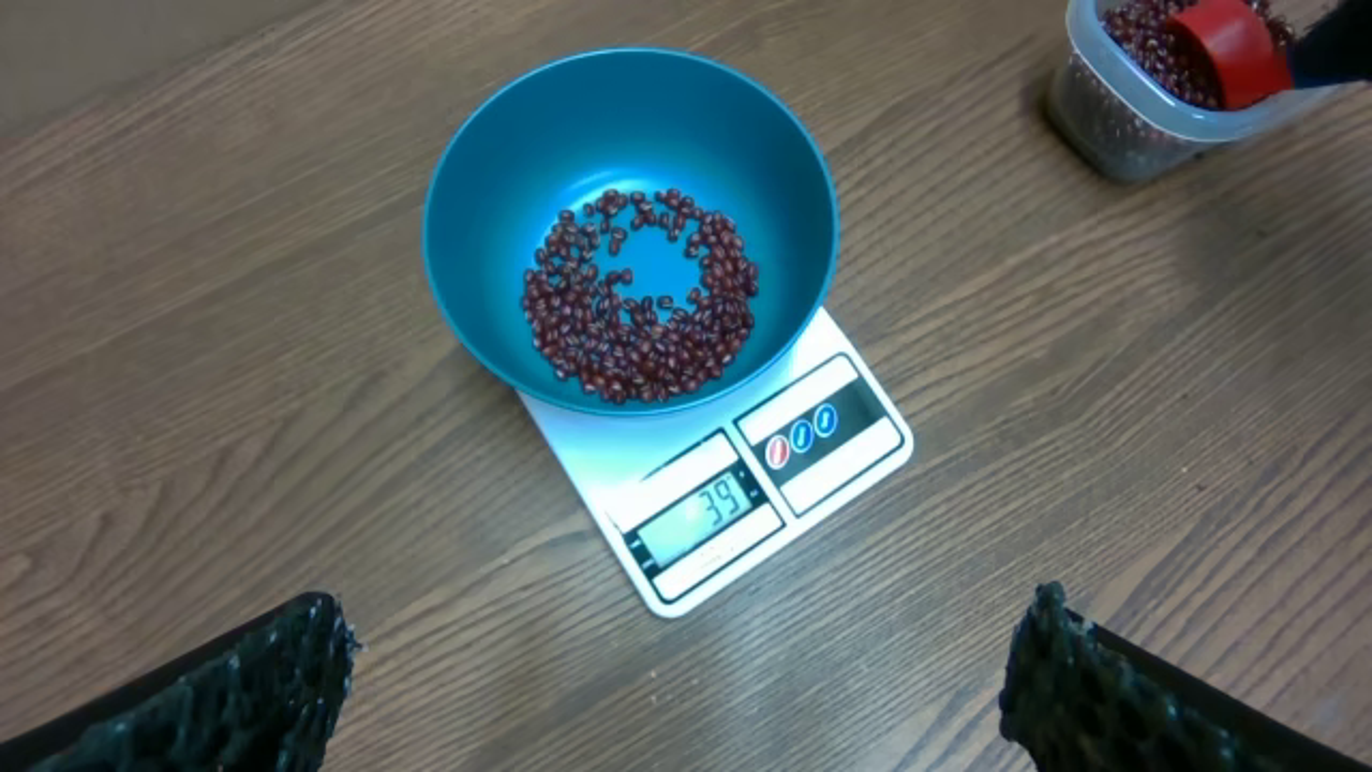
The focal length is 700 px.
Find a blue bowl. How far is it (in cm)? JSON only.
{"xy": [627, 119], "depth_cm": 33.0}
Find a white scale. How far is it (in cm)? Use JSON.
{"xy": [708, 481], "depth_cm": 33.0}
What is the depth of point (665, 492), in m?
0.327
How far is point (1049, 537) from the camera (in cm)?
34.2
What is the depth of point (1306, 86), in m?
0.323
